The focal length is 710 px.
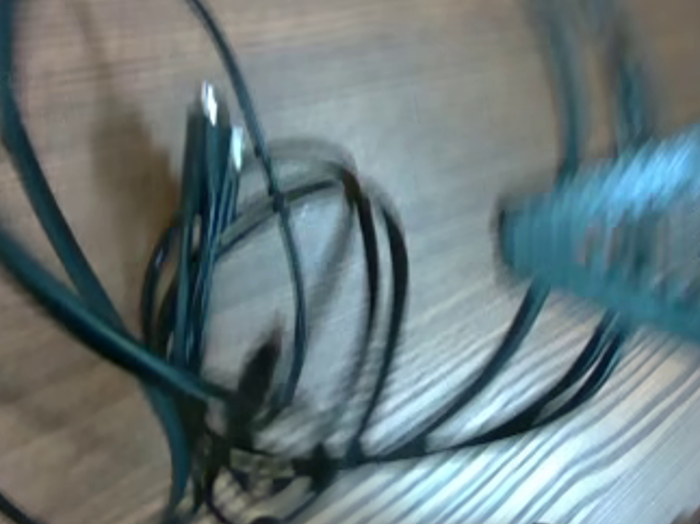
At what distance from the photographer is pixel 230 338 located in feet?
0.820

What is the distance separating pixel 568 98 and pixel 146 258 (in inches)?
9.79

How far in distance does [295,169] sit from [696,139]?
0.564ft

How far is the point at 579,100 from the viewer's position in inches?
15.06

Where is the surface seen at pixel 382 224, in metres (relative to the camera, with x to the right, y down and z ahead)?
(0.014, -0.015, 0.294)

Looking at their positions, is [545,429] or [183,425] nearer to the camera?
[183,425]

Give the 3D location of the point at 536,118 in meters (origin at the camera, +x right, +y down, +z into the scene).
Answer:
(0.096, -0.074, 0.359)

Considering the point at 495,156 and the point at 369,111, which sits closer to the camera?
the point at 369,111

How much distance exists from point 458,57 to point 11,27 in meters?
0.186

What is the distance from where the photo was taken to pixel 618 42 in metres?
0.410

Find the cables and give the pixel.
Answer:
[228,351]

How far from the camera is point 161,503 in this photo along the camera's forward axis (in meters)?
0.231

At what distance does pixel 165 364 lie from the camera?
236 mm

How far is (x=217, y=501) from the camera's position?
0.242 m

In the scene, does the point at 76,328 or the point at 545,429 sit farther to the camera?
the point at 545,429

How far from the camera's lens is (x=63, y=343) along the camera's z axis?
21.8cm

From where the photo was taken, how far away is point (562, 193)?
5.00 inches

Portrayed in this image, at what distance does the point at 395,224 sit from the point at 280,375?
3.23 inches
